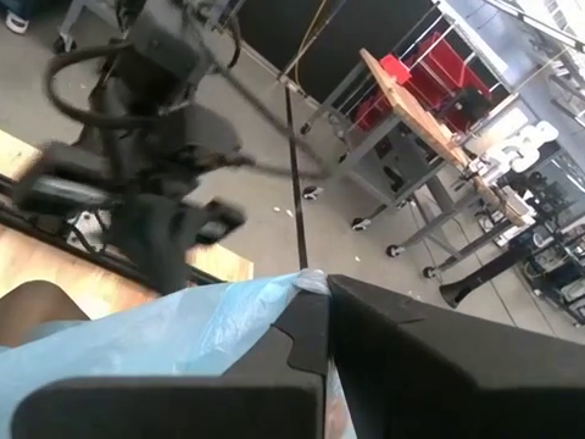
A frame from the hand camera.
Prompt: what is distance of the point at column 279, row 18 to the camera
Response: around 427 centimetres

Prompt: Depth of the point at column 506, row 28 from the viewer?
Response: around 474 centimetres

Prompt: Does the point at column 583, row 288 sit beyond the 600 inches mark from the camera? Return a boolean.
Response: false

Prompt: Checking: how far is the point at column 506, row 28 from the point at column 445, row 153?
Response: around 283 centimetres

